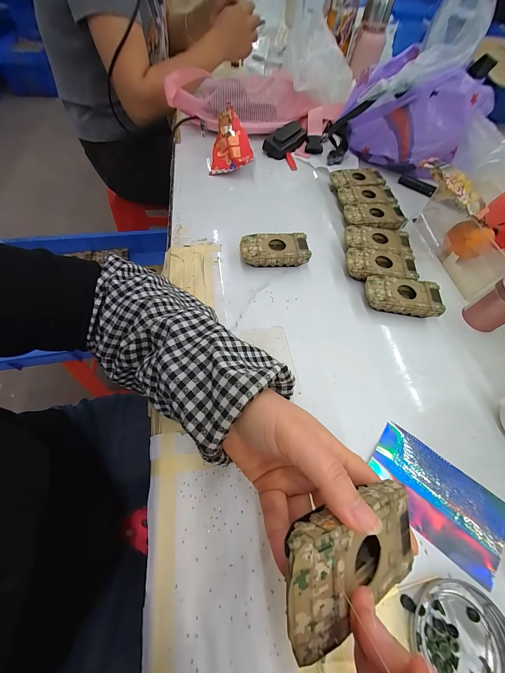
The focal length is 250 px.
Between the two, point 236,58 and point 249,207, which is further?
point 236,58

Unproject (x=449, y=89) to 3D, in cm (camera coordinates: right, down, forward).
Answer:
(31.9, -39.9, 41.1)

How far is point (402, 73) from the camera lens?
385 mm

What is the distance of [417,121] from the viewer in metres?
0.445

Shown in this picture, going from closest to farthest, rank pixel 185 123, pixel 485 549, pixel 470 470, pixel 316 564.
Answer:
pixel 316 564 → pixel 485 549 → pixel 470 470 → pixel 185 123

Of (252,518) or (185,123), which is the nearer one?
(252,518)

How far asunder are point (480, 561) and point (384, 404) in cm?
14.3

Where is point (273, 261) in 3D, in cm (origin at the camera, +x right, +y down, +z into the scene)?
(2.9, -10.7, 35.9)

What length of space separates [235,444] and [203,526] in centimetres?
9.1

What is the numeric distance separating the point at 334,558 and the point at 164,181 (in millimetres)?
1017

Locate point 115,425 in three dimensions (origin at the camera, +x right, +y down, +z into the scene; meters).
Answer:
(-0.218, 0.141, 0.403)

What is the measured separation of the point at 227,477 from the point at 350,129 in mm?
625

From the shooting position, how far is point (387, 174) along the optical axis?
0.517 metres

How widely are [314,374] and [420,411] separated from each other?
121mm

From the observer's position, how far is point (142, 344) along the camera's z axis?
8.74 inches

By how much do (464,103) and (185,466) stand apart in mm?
681

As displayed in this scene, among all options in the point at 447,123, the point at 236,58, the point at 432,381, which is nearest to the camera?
the point at 432,381

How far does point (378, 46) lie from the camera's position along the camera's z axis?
66.1cm

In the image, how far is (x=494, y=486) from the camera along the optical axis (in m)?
0.250

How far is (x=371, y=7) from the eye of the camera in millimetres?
610

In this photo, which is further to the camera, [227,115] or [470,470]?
[227,115]

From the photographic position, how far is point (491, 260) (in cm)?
33.8

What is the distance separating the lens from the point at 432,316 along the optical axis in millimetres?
333
